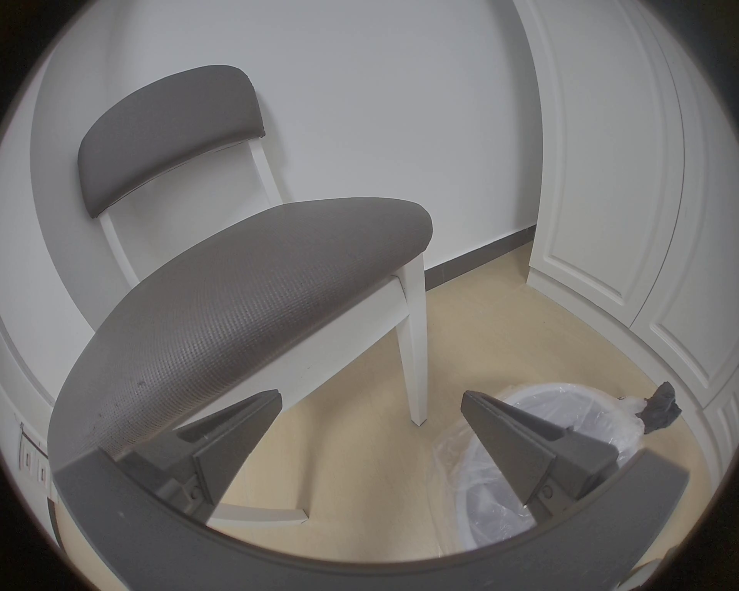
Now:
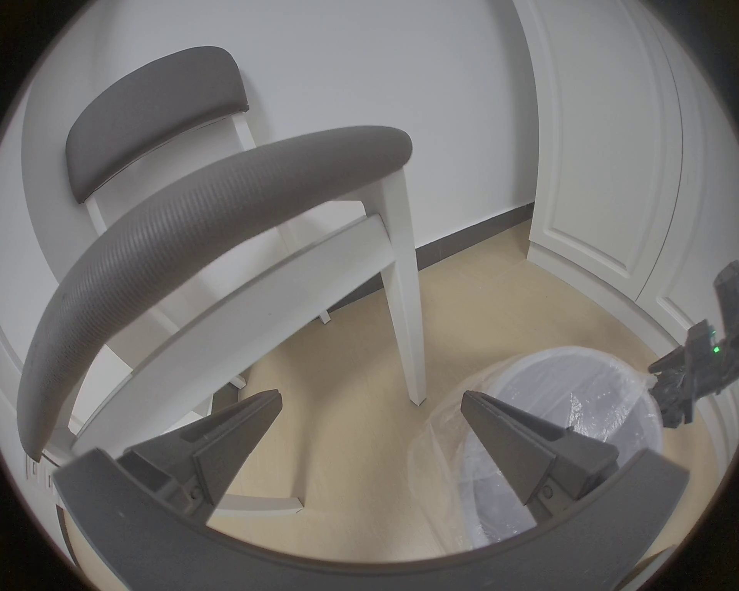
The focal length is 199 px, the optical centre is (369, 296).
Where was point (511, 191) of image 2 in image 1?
[513, 213]
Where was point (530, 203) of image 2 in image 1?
[532, 226]
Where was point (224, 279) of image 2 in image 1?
hidden
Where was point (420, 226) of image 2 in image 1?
[428, 253]
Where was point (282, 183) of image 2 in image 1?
[333, 284]
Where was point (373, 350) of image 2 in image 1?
[378, 371]
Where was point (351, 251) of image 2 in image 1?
[374, 312]
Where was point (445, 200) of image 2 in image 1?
[450, 226]
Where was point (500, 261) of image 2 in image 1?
[500, 285]
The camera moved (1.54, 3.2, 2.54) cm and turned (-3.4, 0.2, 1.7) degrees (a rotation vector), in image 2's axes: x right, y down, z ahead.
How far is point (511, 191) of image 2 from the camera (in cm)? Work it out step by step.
In image 1: (513, 213)
Lens distortion: too large to triangulate
Estimated depth ~ 69.4 cm
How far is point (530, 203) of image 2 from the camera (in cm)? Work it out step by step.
In image 1: (532, 226)
Lens distortion: too large to triangulate
Estimated depth ~ 78.0 cm
